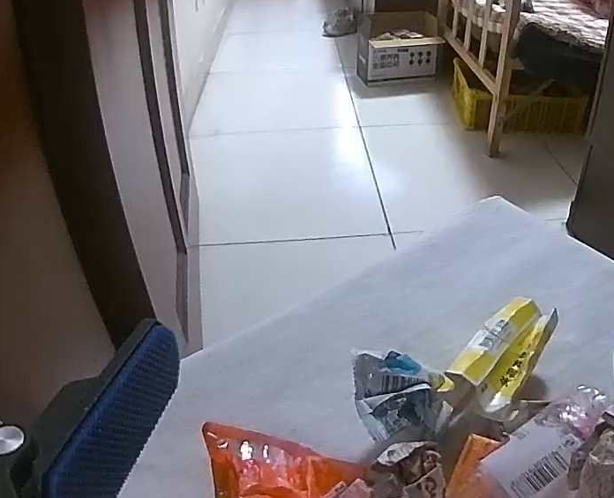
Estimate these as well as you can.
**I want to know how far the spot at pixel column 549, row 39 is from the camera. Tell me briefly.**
Roughly 133 cm.

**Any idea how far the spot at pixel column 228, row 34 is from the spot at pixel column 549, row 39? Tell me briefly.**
Just about 188 cm.

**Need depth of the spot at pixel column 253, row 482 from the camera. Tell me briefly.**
About 33 cm from the camera.

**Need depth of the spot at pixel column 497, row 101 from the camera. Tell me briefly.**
Maybe 152 cm.

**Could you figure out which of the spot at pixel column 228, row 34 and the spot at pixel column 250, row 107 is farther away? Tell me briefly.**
That's the spot at pixel column 228, row 34.

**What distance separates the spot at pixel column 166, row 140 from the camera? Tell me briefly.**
Maybe 91 cm.

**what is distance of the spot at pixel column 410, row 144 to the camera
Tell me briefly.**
Estimated at 169 cm.

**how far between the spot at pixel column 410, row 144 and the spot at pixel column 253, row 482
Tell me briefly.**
Around 149 cm, point to point.

